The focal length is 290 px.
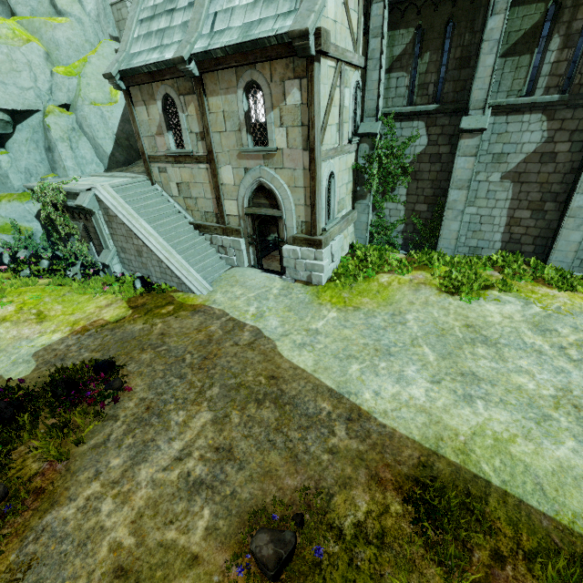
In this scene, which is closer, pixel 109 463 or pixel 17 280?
pixel 109 463

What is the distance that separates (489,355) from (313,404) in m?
4.83

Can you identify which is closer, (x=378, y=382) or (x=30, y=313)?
(x=378, y=382)

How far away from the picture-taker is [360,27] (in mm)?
10289

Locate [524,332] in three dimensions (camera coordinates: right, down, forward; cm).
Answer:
(644, 115, 806)

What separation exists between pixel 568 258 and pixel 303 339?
997cm

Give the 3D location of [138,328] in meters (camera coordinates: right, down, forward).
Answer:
(-5.05, 1.22, 9.64)

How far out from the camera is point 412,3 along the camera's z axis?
32.6ft

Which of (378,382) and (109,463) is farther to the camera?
(378,382)

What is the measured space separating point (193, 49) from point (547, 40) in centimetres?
1100

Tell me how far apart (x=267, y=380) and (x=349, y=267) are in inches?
235

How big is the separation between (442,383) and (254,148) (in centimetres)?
916

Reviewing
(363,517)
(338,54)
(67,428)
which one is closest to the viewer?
(363,517)

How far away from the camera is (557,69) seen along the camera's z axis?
9102mm

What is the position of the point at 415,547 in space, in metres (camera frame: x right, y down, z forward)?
(1.76, 3.63, 4.12)

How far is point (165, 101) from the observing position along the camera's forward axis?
11.2m

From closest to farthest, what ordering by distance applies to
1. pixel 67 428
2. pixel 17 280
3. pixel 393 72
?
pixel 67 428 → pixel 393 72 → pixel 17 280

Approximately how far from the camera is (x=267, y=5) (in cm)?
844

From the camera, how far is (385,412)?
6449mm

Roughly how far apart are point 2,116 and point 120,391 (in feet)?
53.7

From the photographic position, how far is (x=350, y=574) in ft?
13.5

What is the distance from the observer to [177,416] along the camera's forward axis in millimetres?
6578

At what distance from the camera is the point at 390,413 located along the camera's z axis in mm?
6422
